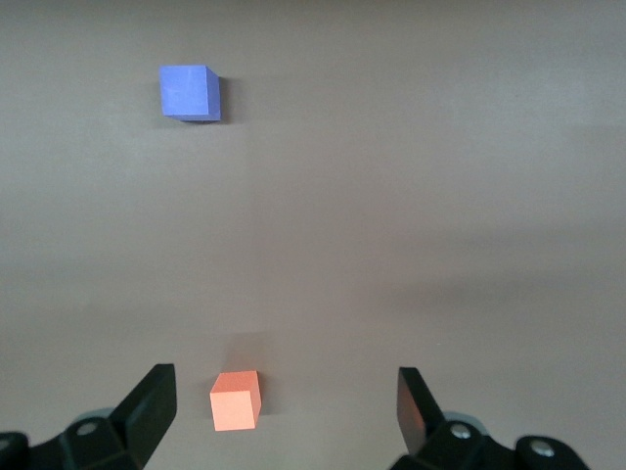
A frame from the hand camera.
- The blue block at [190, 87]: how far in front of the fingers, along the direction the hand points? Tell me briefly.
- 34.1 centimeters along the approach axis.
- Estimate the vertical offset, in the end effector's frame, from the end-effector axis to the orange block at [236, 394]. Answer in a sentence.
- The gripper should go 21.7 centimeters down.
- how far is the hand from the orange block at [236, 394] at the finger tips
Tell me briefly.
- Approximately 44.2 centimeters.
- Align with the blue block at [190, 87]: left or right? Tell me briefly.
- The blue block at [190, 87]? left.
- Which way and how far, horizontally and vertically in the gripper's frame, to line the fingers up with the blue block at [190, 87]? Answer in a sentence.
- Go 14.4 centimeters left and 21.0 centimeters up.
